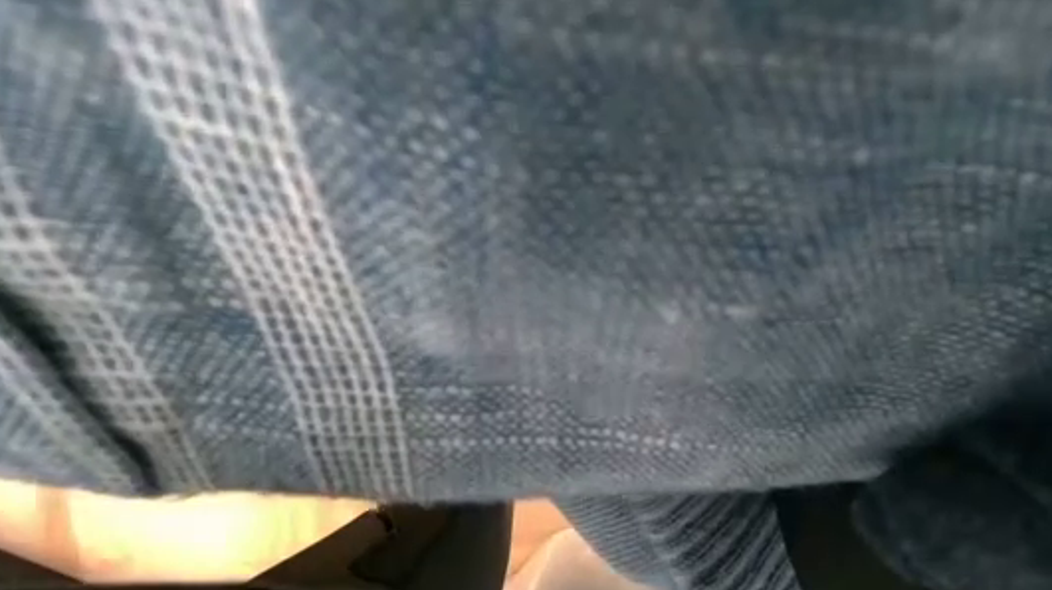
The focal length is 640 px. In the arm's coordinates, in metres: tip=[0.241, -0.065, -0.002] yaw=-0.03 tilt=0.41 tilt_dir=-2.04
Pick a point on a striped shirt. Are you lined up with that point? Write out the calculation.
Striped shirt: pixel (678, 563)
Going straight down, the gripper lands at: (639, 447)
Error right in the picture: about 0.008 m
Error up in the picture: about 0.001 m
Picture right, in the arm's axes = (cos(yaw), sin(yaw)) = (cos(-0.03), sin(-0.03)) = (1.000, -0.030)
Picture up, in the arm's axes = (-sin(yaw), cos(yaw)) = (0.030, 1.000)
Move = error right * picture right + error up * picture up = 0.008 * (1.000, -0.030) + 0.001 * (0.030, 1.000) = (0.008, 0.001) m
Target = tip + move = (0.241, -0.065) + (0.008, 0.001) = (0.249, -0.064) m
Distance to move = sqrt(0.008^2 + 0.001^2) = 0.008 m
Lined up (within 0.02 m)? 0.008 < 0.02, so yes
